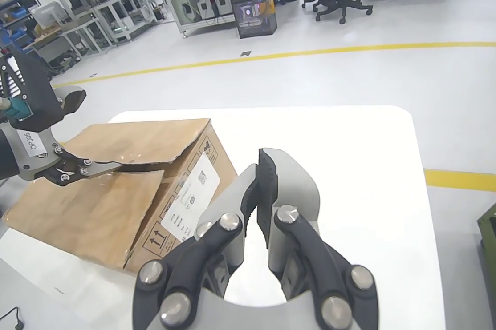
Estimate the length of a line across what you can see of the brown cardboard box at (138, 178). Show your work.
Actual span ≈ 22.5 cm
Opposite edges: (72, 253), (190, 120)
Span in the image = √((190 − 72)² + (253 − 120)²) = 178 px
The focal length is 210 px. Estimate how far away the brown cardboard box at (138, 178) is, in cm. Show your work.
Distance from the camera = focal length × actual span / span in the image = 210 × 22.5 / 178 = 26.5 cm
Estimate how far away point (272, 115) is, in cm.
58.1
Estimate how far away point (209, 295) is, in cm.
6.2
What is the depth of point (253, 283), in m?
0.323
